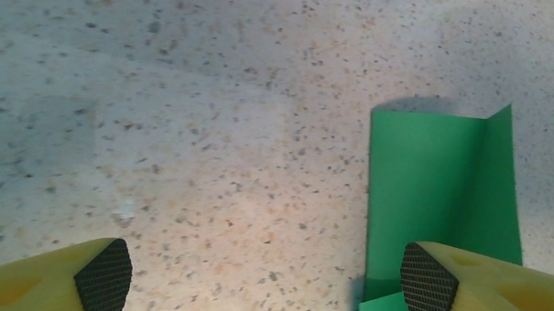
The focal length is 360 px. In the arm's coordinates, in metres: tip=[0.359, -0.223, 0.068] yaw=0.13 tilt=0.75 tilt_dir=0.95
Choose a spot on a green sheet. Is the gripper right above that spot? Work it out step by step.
Green sheet: pixel (442, 184)
Where the gripper would land: (188, 218)
Offset right in the picture ≈ 0.157 m
Offset up in the picture ≈ 0.005 m
Picture right, in the arm's axes = (cos(yaw), sin(yaw)) = (cos(0.13), sin(0.13)) = (0.992, 0.130)
Picture up, in the arm's axes = (-sin(yaw), cos(yaw)) = (-0.130, 0.992)
Move = offset right × picture right + offset up × picture up = 0.157 × (0.992, 0.130) + 0.005 × (-0.130, 0.992) = (0.155, 0.025) m
Target = tip + move = (0.359, -0.223) + (0.155, 0.025) = (0.514, -0.198) m
Distance to move = √(0.155² + 0.025²) = 0.157 m
Lined up (within 0.02 m)? 0.157 ≥ 0.02, so no
